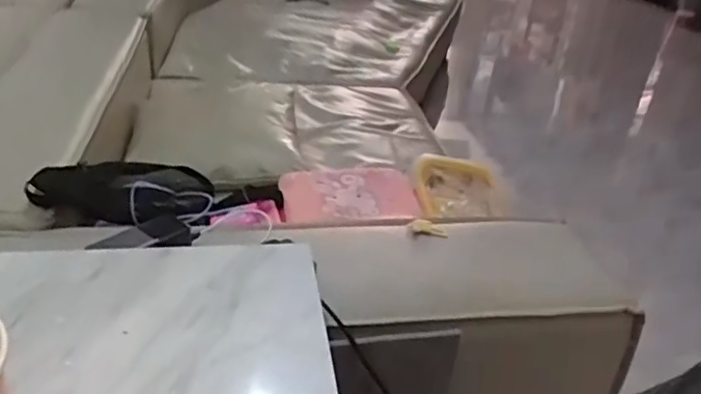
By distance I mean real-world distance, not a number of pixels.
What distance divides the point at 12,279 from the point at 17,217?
0.258m

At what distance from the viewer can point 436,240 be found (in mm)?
935

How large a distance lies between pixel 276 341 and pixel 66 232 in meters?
0.470

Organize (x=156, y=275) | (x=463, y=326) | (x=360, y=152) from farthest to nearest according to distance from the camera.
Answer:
(x=360, y=152), (x=463, y=326), (x=156, y=275)

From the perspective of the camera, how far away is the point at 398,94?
6.630 feet

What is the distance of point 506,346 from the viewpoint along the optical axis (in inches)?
32.69

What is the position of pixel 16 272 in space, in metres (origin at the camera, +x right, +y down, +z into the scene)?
(-0.363, 0.082, 0.666)

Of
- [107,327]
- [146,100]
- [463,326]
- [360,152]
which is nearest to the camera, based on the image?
[107,327]

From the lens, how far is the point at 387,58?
2322 millimetres

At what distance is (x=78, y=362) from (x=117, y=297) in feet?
0.304

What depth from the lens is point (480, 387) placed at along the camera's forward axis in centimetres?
86.4

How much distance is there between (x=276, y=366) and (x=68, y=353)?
0.194 metres

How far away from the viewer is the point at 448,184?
4.329 ft

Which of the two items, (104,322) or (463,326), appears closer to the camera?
(104,322)

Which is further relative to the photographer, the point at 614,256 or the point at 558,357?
the point at 614,256

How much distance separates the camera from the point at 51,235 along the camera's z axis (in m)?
0.894

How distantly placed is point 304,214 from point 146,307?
1.424ft

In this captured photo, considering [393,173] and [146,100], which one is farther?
[146,100]

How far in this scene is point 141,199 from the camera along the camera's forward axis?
934 millimetres

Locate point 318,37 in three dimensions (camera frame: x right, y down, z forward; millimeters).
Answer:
(-131, -659, 2540)

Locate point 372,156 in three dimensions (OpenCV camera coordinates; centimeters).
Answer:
(5.5, -10.1, 150.8)

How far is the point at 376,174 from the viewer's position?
118.2 cm

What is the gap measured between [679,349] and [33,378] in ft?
5.599
